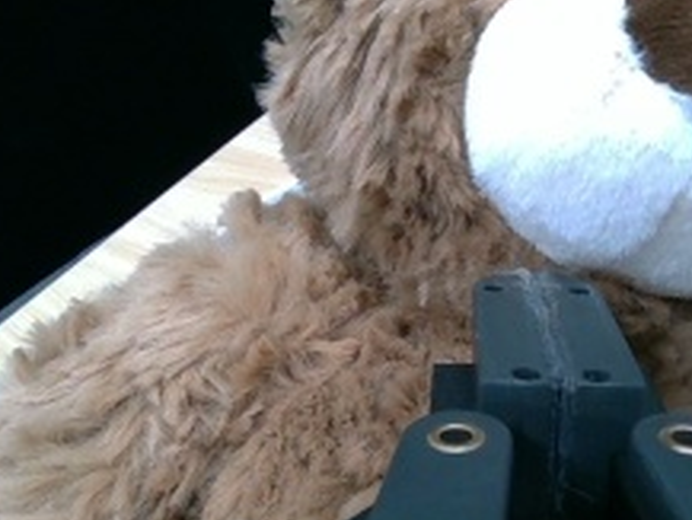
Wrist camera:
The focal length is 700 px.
Which has the lower depth value, pixel (581,505) or pixel (74,240)?
Answer:
pixel (581,505)
Which has the lower depth value, pixel (1,346) or pixel (103,228)?
Answer:
pixel (1,346)
Which has the lower depth value, pixel (7,81) or pixel (591,333)?
Answer:
pixel (591,333)
